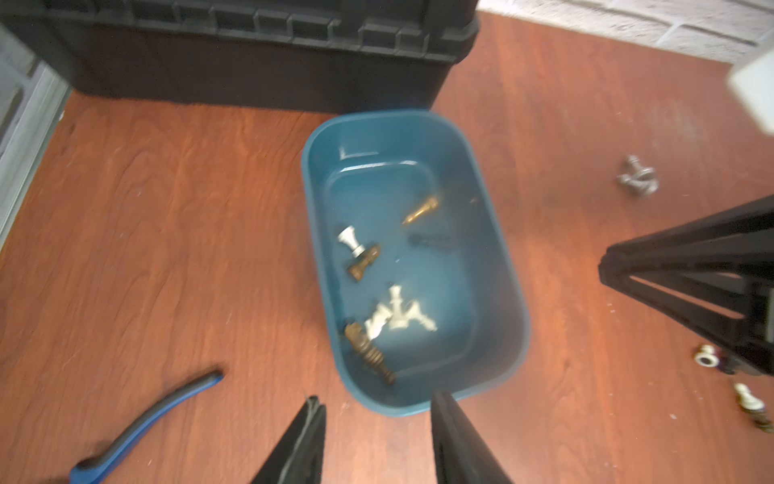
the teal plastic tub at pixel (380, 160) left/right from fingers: 0.002 meters to the left
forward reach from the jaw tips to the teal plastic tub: 0.261 meters
